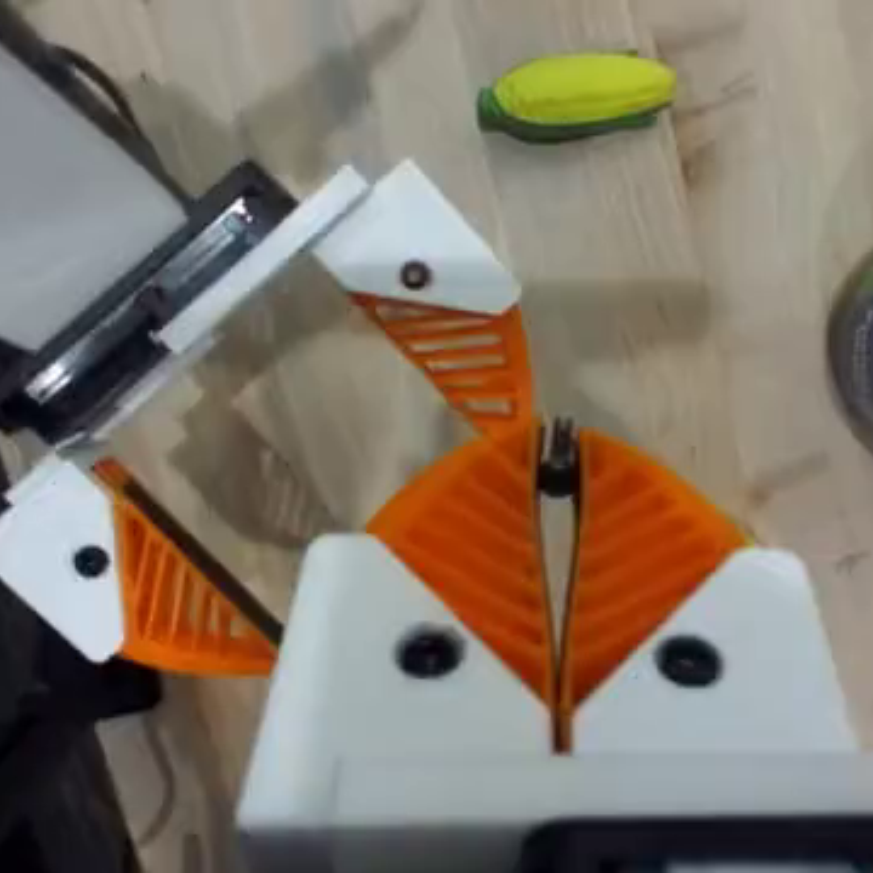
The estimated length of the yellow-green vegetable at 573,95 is 9 cm.
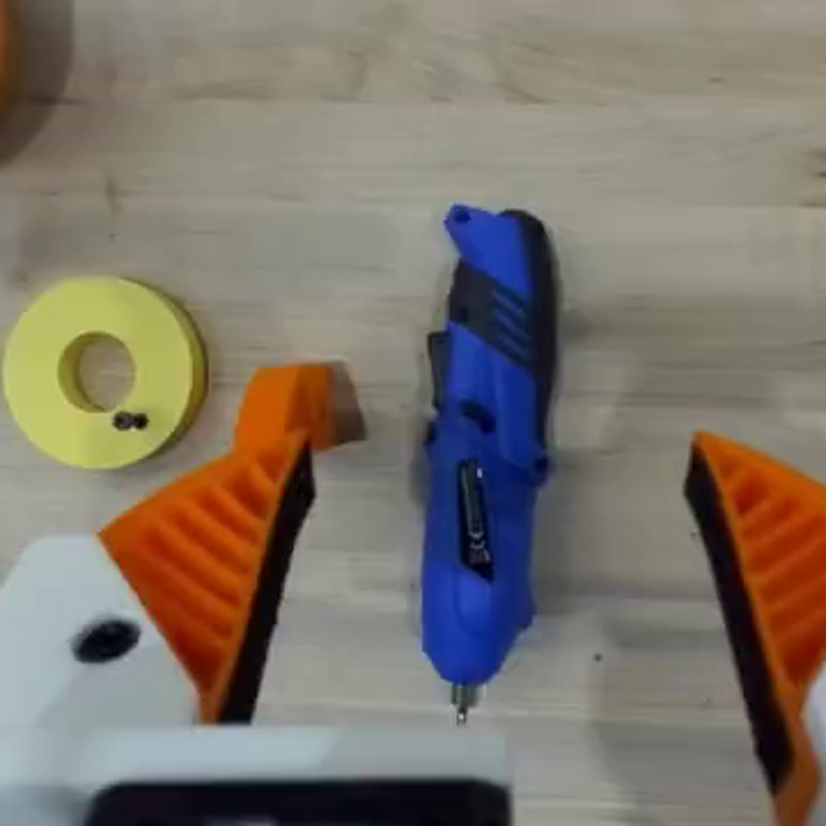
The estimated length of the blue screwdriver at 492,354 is 20 cm.
